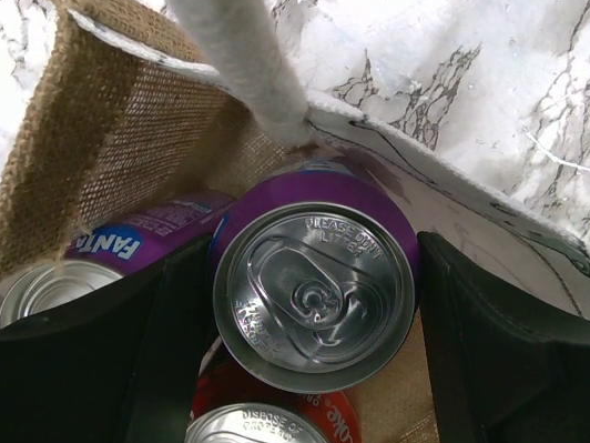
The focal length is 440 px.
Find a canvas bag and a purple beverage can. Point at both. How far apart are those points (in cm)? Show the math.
Canvas bag: at (131, 124), depth ≈ 12.1 cm
Purple beverage can: at (314, 254), depth ≈ 11.2 cm
Offset across the image ≈ 6.2 cm
Depth offset = 12.1 − 11.2 = 0.9 cm
Total distance = √(offset across the image² + depth offset²) = √(6.2² + 0.9²) = 6.3 cm
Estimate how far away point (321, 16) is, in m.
0.226
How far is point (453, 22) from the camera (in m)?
0.223
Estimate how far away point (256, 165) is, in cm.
23.5
